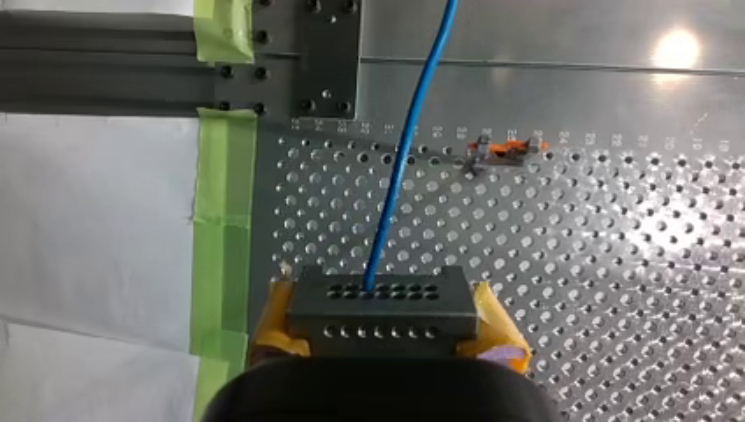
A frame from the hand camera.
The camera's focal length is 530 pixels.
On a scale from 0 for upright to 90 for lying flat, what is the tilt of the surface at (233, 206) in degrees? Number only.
89
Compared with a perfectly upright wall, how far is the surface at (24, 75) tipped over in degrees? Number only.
89
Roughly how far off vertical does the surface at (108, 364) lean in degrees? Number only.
86
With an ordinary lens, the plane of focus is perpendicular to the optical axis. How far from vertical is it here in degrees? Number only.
83
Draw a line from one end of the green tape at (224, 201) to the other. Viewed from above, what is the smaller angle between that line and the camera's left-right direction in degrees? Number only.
87
